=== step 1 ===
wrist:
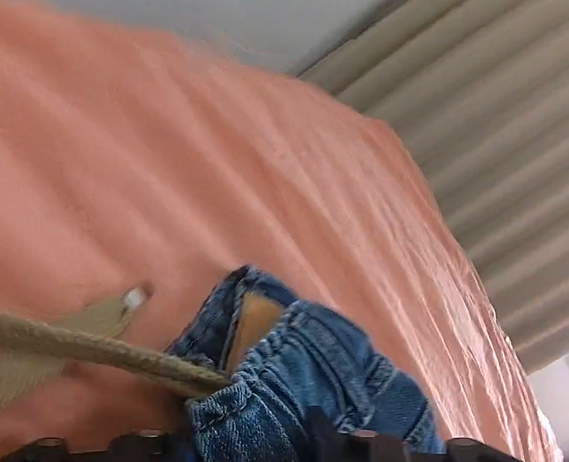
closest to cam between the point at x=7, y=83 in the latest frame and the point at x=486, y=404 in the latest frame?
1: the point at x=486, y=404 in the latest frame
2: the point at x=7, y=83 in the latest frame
2
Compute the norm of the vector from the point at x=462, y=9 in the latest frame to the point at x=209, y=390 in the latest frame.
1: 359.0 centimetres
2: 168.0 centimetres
2
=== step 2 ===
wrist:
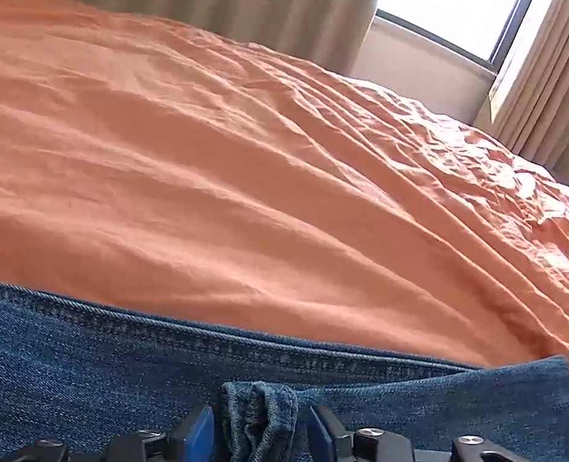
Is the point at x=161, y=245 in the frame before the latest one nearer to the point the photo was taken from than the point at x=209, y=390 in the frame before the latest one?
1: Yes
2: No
2
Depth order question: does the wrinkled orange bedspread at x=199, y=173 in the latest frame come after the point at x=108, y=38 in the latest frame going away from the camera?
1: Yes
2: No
2
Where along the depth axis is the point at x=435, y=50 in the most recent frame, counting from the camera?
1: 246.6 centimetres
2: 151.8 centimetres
2
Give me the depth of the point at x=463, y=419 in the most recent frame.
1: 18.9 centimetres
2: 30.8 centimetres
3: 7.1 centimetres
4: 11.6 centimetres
1
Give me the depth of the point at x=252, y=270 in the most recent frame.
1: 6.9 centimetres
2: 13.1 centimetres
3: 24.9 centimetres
3
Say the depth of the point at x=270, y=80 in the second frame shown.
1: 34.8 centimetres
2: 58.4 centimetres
2
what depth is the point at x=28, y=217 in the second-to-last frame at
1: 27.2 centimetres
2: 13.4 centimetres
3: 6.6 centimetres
2
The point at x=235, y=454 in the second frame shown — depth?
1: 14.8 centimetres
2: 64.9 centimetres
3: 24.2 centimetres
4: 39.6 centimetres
1
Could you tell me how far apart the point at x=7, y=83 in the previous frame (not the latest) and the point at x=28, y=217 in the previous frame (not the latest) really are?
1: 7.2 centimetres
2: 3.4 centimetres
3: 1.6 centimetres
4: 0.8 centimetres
1
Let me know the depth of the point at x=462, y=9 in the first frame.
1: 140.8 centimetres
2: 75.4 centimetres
1
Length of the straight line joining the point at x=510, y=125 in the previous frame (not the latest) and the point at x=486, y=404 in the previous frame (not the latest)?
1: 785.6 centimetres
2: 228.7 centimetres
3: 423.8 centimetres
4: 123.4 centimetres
4
